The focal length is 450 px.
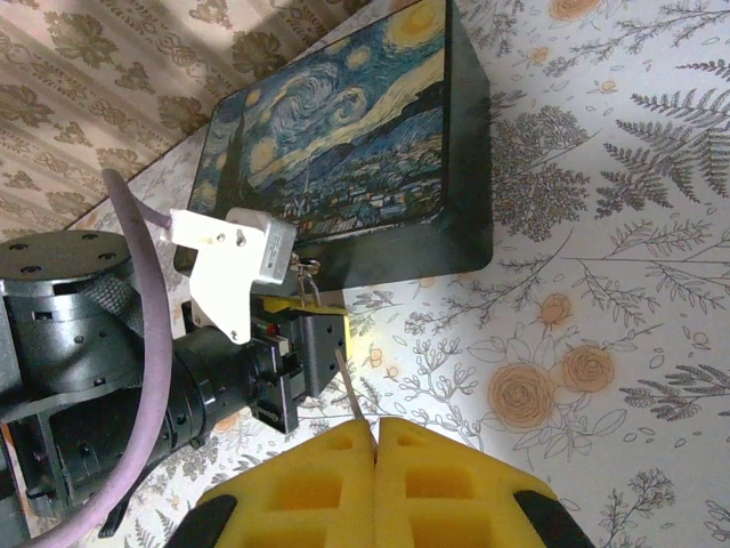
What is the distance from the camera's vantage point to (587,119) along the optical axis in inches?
11.96

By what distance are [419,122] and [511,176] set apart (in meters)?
0.092

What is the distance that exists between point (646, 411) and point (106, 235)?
287mm

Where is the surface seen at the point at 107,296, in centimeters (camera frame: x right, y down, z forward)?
(-10.7, 0.9, 18.1)

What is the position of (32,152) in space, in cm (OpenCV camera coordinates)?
(-47.9, -17.3, 62.7)

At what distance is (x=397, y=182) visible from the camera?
10.35 inches

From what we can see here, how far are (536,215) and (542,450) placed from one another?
149mm

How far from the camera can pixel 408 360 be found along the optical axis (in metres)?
0.315

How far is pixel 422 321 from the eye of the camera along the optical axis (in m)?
0.320

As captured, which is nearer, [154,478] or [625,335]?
[625,335]

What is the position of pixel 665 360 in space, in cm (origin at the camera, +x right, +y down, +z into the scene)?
(15.7, 4.6, 23.3)

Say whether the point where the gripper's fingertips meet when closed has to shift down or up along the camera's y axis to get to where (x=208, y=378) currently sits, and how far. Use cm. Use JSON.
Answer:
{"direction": "down", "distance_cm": 2.2}

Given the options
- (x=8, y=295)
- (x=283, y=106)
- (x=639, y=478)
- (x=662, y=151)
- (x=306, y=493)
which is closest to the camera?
(x=306, y=493)

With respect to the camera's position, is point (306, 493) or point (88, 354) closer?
point (306, 493)

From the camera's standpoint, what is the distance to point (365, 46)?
1.069 feet

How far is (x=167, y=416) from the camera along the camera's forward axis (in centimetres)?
22.7

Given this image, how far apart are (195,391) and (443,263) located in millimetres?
170

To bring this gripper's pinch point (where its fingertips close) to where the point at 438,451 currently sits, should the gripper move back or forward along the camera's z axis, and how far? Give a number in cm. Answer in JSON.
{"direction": "back", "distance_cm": 1.8}

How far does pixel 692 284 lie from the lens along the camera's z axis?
0.238m

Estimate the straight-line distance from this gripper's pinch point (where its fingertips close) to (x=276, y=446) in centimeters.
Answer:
28.8

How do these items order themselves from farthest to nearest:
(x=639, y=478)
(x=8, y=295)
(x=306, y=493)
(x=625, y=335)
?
(x=625, y=335), (x=639, y=478), (x=8, y=295), (x=306, y=493)

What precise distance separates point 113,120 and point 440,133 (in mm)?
534

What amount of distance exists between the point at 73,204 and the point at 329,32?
512mm

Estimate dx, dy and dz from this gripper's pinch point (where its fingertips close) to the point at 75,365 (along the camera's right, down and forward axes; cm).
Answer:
(-12.1, 0.2, 8.7)

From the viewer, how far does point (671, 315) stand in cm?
23.8

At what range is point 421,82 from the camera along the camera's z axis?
28.0 cm

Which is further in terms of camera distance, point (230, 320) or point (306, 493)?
point (230, 320)
